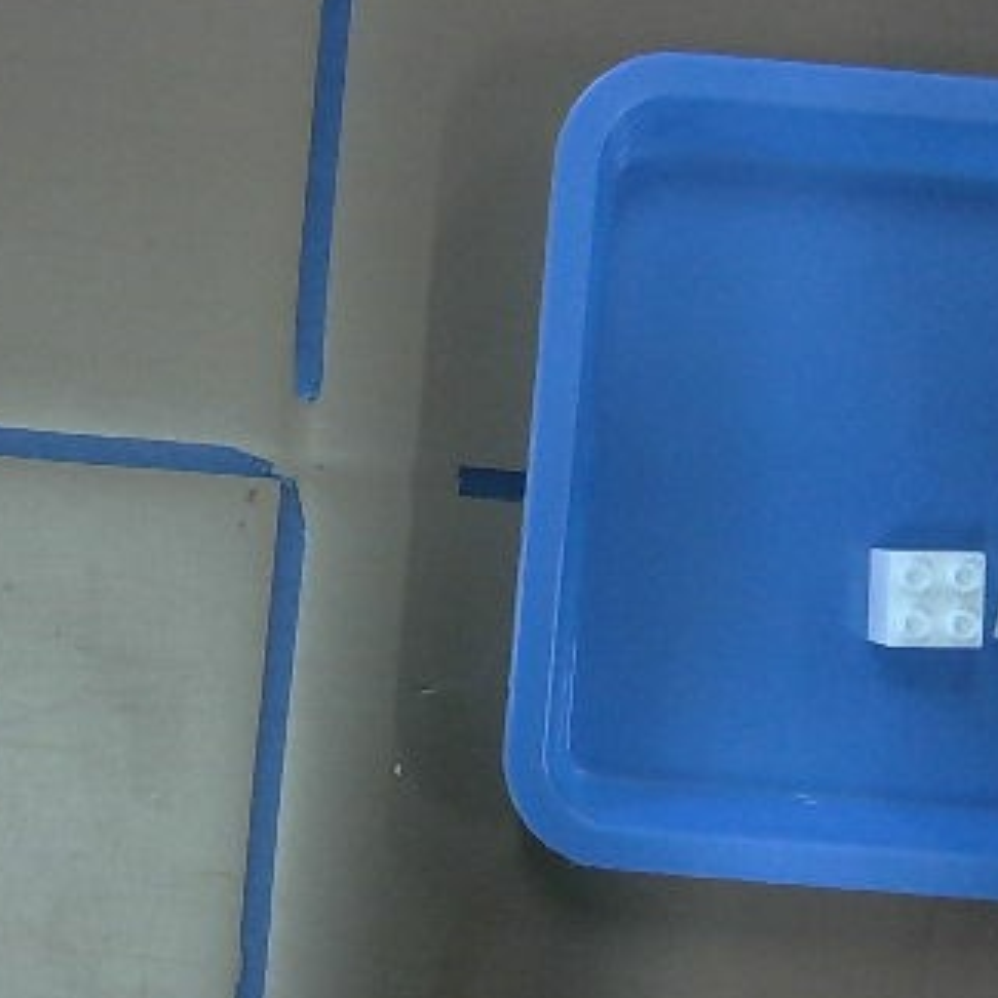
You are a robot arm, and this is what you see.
Question: Tell me the distance between the camera and the block at (x=925, y=596).
(a) 239 mm
(b) 120 mm
(c) 476 mm
Answer: c

Question: what depth is the tray at (x=873, y=309) at
(a) 491 mm
(b) 294 mm
Answer: a

Question: From this photo, how wide is the block at (x=925, y=596)?
(a) 37 mm
(b) 56 mm
Answer: a

